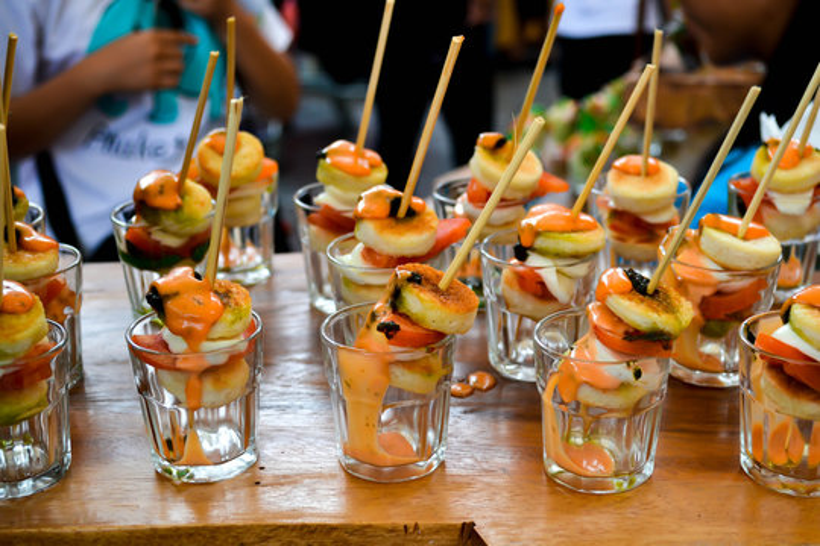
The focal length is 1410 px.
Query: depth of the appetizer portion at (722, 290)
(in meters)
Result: Its depth is about 0.664 m.
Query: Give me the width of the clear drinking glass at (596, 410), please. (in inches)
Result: It's about 2.2 in across.
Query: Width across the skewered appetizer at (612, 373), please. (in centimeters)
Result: I'd say 4.4 cm.
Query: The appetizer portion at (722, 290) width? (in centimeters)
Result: 5.1 cm, roughly.
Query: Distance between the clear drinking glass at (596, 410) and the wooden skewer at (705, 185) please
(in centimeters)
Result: I'd say 10.5 cm.
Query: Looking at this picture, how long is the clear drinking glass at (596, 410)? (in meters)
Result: 0.081 m.
